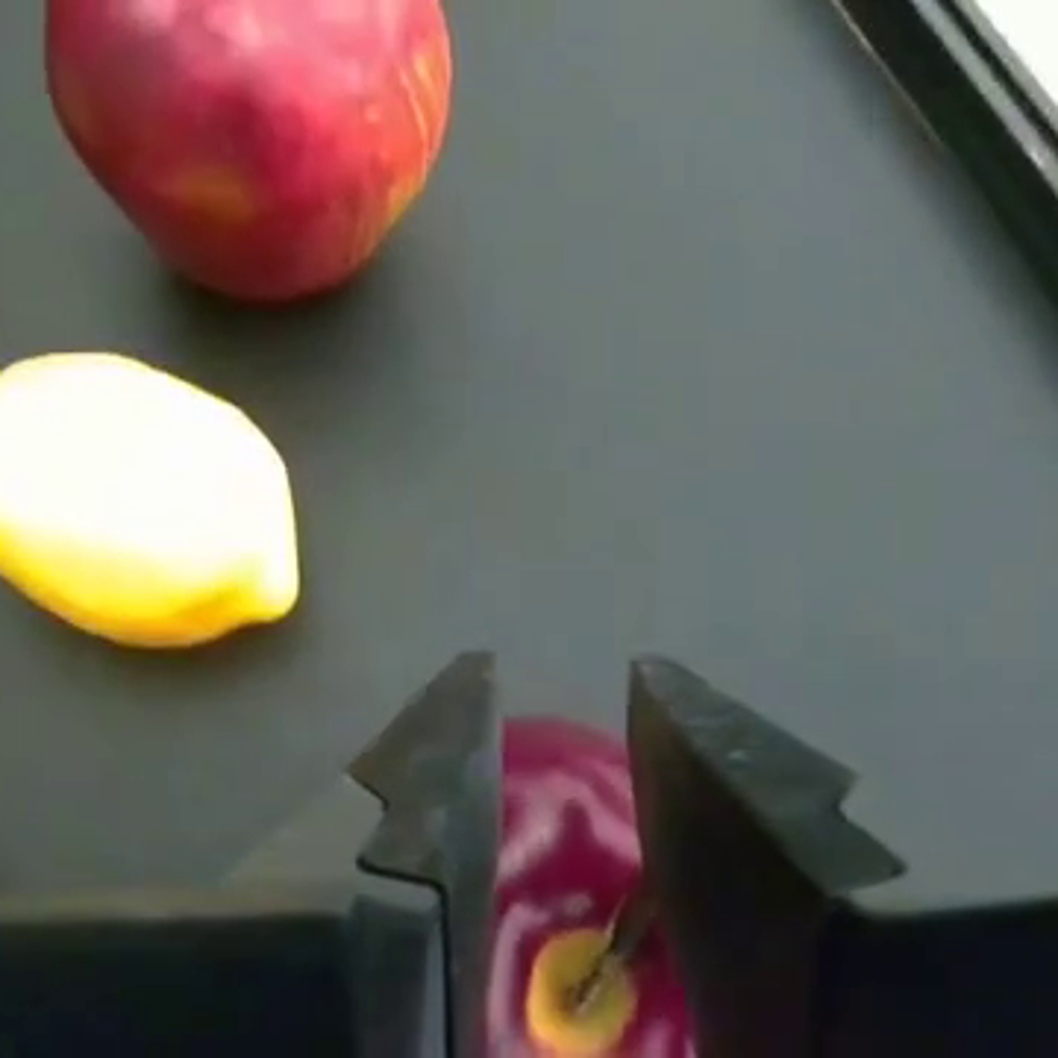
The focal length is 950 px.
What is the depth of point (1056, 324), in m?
0.25
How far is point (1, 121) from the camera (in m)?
0.24
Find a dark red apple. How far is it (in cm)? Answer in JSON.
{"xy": [248, 107], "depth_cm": 15.9}
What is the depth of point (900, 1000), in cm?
5.2
